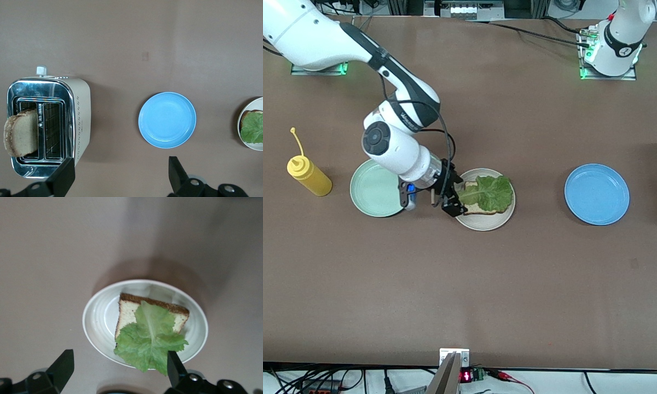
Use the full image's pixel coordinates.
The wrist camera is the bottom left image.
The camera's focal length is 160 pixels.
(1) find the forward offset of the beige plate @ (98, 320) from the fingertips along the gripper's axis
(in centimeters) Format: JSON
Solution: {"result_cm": 10.9}
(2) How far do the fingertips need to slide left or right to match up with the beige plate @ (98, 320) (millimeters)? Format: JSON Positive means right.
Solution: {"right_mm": -46}
